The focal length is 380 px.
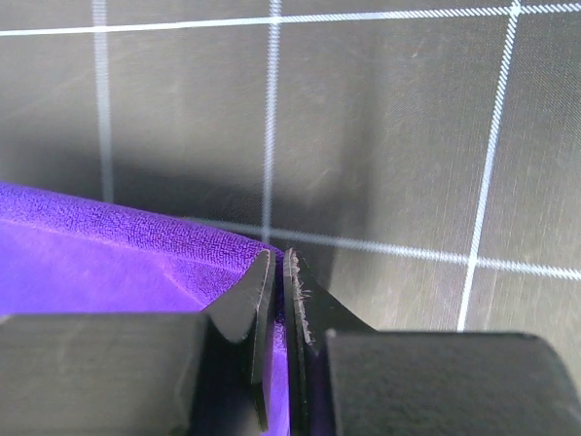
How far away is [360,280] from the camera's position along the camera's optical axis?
0.199 m

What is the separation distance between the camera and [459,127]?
170 mm

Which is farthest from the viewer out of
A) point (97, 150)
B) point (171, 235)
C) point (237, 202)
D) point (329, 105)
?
point (97, 150)

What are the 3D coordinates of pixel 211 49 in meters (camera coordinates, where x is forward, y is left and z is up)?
(0.199, 0.042, 0.089)

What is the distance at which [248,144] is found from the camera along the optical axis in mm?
203

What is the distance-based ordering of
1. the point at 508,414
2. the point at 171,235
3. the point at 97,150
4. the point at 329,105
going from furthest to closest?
the point at 97,150 → the point at 329,105 → the point at 171,235 → the point at 508,414

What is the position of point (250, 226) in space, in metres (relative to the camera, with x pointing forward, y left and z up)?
(0.213, 0.022, -0.005)

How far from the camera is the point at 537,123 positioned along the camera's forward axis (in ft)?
0.525

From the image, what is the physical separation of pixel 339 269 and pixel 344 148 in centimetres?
6.3

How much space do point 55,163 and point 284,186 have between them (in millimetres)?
162

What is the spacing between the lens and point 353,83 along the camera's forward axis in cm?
18.0

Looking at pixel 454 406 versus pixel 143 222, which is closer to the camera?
pixel 454 406

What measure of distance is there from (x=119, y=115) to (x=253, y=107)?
0.289ft

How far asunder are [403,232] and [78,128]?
20.6 cm

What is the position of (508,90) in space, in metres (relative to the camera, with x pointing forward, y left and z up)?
(0.161, -0.093, 0.054)

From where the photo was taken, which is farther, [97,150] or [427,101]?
[97,150]

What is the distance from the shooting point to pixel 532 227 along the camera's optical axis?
168mm

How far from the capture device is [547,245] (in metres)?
0.168

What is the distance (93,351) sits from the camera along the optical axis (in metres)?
0.032

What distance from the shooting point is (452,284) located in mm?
184

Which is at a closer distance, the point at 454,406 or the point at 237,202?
the point at 454,406

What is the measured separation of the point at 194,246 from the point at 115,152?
4.47 inches

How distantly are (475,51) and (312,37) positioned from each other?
2.87 inches
